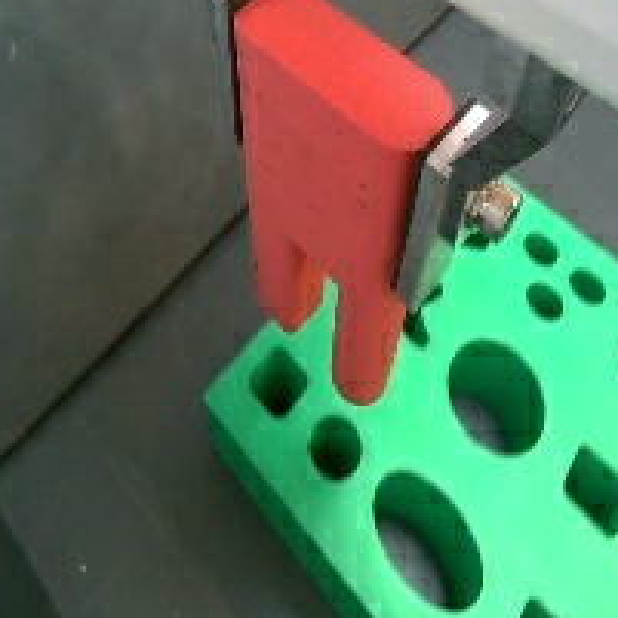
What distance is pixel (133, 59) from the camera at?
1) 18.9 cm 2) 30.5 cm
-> 2) 30.5 cm
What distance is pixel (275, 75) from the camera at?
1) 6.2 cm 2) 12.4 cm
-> 2) 12.4 cm
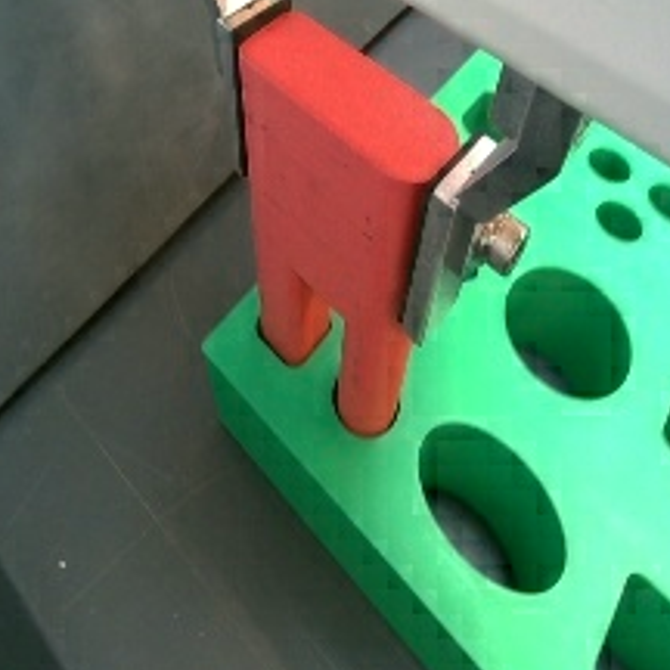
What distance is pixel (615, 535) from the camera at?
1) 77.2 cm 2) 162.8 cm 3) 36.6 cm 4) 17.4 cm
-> 4) 17.4 cm
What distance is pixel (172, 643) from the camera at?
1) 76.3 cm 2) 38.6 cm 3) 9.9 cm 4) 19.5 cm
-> 4) 19.5 cm
